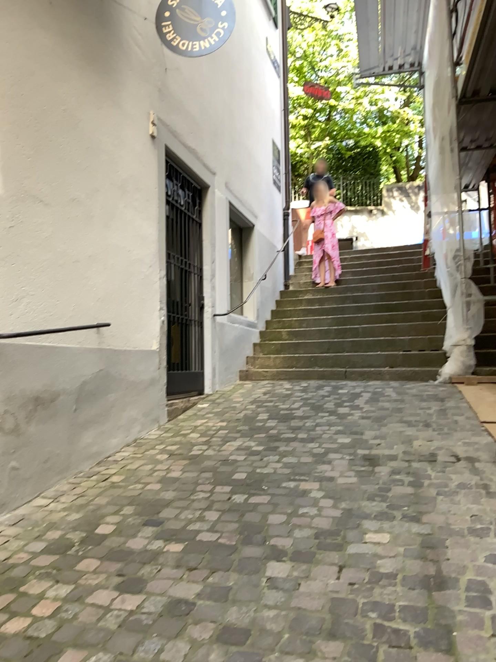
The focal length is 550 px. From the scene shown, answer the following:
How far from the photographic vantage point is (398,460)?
308 centimetres

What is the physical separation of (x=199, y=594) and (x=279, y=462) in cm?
138

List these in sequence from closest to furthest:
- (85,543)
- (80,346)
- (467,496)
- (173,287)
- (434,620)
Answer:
(434,620) → (85,543) → (467,496) → (80,346) → (173,287)

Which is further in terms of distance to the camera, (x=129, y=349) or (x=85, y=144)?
(x=129, y=349)

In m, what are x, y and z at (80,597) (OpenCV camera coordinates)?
(-0.57, 0.91, 1.88)

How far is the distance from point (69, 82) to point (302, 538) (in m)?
2.86

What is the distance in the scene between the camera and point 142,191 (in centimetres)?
419

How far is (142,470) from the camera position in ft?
10.5

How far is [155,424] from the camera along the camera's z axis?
4195mm

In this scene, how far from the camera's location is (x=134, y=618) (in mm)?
1736

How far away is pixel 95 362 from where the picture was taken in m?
3.51

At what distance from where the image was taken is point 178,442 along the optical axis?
3.76 meters

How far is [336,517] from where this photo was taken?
238 centimetres

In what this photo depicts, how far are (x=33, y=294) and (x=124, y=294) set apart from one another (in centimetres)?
98

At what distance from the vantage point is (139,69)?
4.19 metres

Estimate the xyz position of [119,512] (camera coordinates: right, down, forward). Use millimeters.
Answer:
(-611, 858, 2596)

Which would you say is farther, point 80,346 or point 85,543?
point 80,346

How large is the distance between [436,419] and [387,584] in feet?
7.53

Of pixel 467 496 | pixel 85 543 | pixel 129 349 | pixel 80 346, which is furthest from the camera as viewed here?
pixel 129 349

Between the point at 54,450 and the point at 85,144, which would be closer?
the point at 54,450

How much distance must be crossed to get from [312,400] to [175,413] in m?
1.20

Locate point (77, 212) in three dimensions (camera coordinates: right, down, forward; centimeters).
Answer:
(-104, -71, 335)

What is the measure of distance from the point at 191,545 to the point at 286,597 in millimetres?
544
